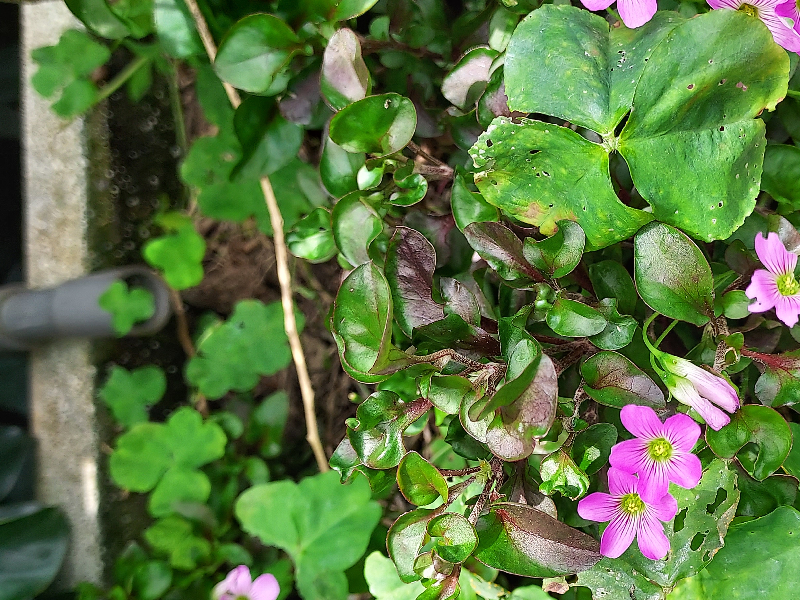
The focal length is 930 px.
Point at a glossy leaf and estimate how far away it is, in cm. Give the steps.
Pixel: (703, 123)
Edges: (682, 228), (730, 12)
Apparent size = √((730 - 682)² + (228 - 12)²) = 221 px
True size ≈ 6.0 cm
Depth = focal length × true size / apparent size = 930 × 6.0 / 221 = 25.2 cm
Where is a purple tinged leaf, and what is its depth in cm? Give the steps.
Pixel: (533, 543)
Edges: (479, 531), (599, 557)
Apparent size = √((599 - 479)² + (557 - 531)²) = 123 px
True size ≈ 3.4 cm
Depth = focal length × true size / apparent size = 930 × 3.4 / 123 = 25.7 cm
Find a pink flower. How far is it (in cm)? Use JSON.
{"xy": [784, 282], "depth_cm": 25.4}
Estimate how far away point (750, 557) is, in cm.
28.6
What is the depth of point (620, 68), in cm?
25.9
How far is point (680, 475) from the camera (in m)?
0.25
